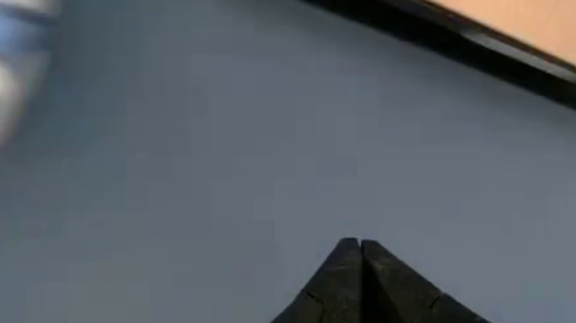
- Give me the depth of pixel (351, 96). I need it in inches. Answer in a sentence.
- It's roughly 7.1 in from the lens.
- Pixel (55, 44) vs pixel (388, 300): is the first one nearer the camera?
- Nope
- Please identify which of pixel (111, 140) and pixel (342, 283) is nearest the camera. Answer in a sentence.
- The nearer one is pixel (342, 283).
- Could you estimate how far pixel (165, 261) is from the camera (inches)? Answer in a sentence.
- I'd say 7.2 in.
- How far is pixel (199, 290) from where the picture was taken (inches)? Tell me briefly.
- Depth: 7.4 in.
- How far is pixel (199, 290) located from pixel (55, 44) (inches)? Tell me briefly.
- Best guess: 4.4 in.
- Estimate the distance that separates pixel (165, 261) and pixel (111, 140). I need it in inches. Answer in a sentence.
- It's about 2.2 in.
